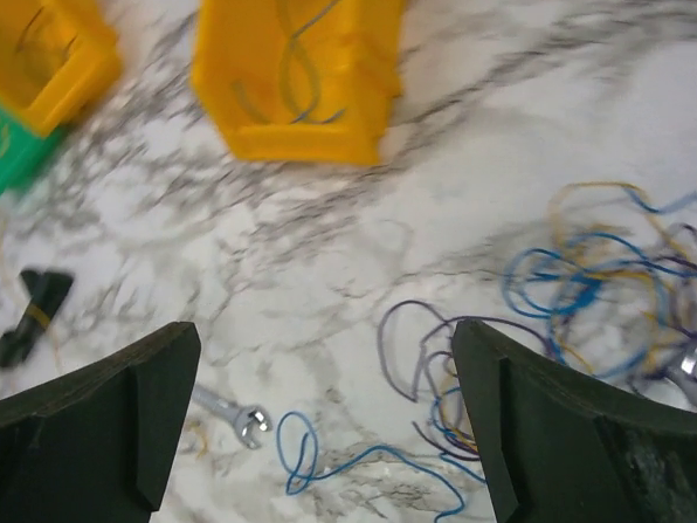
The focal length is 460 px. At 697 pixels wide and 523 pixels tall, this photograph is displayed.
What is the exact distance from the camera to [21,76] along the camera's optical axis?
486mm

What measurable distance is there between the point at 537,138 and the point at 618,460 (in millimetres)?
243

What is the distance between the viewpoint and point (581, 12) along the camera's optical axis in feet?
0.88

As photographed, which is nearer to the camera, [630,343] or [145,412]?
[145,412]

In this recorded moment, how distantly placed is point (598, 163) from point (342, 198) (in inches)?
6.34

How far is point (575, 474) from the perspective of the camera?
0.07m

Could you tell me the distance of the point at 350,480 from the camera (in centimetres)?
29.8

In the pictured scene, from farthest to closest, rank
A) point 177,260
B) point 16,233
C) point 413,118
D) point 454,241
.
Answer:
1. point 16,233
2. point 177,260
3. point 413,118
4. point 454,241

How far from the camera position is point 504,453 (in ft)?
0.34

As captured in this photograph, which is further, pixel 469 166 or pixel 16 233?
pixel 16 233

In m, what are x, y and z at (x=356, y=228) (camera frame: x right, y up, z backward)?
(0.005, 0.023, -0.320)

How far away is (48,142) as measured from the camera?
491mm

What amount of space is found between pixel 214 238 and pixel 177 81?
164 millimetres

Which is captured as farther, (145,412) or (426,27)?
(426,27)

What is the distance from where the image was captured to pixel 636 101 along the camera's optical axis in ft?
0.82

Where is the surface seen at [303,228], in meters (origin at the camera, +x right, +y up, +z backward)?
(-0.033, 0.024, -0.340)

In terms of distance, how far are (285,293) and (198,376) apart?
0.11m

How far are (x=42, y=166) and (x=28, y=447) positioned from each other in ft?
1.84

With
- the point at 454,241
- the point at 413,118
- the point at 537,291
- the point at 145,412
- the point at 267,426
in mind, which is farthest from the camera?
the point at 267,426

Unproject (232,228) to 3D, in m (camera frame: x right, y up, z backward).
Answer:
(-0.095, 0.027, -0.373)

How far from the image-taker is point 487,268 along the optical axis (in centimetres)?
27.5

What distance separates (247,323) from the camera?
35.4 cm

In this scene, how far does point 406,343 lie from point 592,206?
13.3 cm
